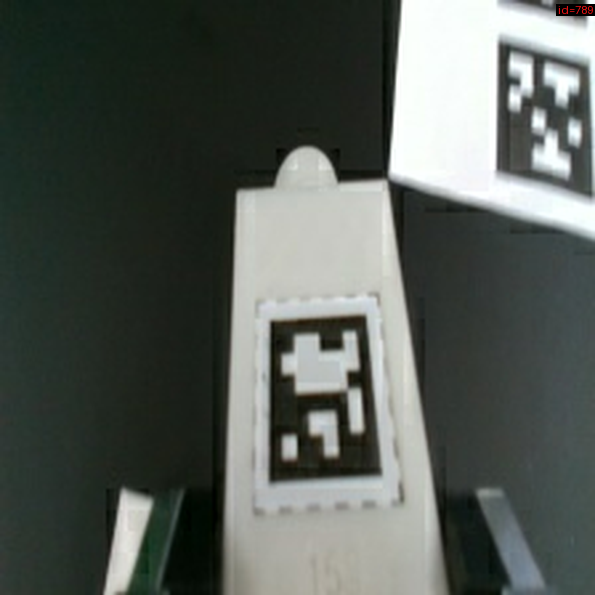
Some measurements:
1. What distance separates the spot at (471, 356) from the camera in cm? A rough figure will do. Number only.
19
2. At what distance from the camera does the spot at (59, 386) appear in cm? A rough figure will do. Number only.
19
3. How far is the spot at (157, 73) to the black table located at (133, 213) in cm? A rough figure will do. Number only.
5
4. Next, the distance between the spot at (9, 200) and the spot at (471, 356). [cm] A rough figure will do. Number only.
23
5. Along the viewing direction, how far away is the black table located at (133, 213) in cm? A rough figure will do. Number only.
21
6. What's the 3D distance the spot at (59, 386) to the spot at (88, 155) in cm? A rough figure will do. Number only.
7
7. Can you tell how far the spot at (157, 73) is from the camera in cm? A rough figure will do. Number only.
22
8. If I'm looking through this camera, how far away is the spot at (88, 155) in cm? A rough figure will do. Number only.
21
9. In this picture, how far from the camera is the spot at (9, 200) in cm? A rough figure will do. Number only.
21
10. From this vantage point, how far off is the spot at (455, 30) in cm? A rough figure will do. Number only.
23
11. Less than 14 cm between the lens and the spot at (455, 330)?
No.
